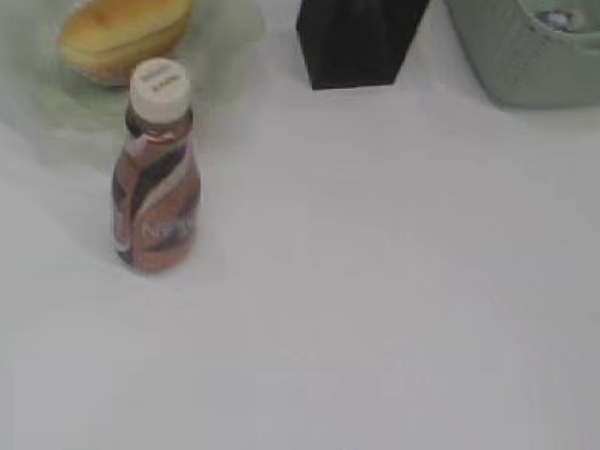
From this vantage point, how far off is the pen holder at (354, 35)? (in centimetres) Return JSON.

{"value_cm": 57.1}

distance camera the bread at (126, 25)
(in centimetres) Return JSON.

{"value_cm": 53.6}

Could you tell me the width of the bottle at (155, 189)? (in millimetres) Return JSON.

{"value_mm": 50}

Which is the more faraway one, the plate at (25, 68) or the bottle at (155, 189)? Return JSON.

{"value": "plate"}

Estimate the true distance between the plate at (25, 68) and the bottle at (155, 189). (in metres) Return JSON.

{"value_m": 0.206}

